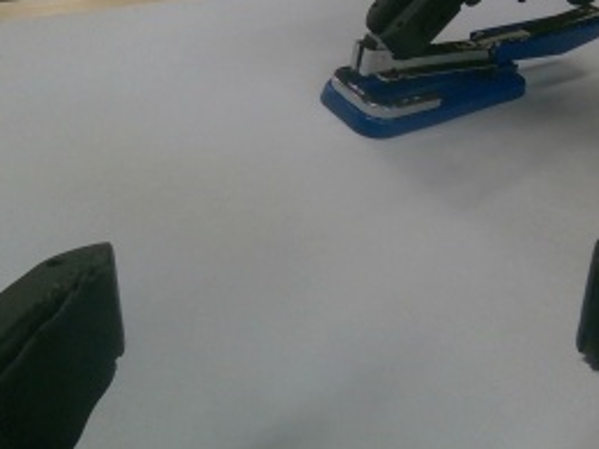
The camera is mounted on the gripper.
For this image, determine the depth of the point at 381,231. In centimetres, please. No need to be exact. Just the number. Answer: 22
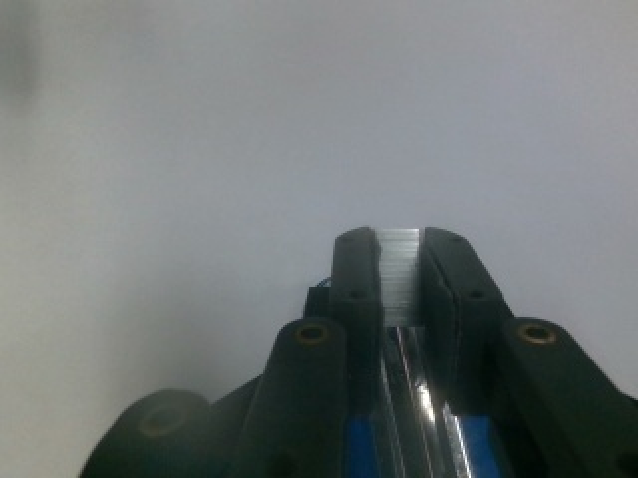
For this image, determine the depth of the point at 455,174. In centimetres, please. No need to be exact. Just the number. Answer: 18
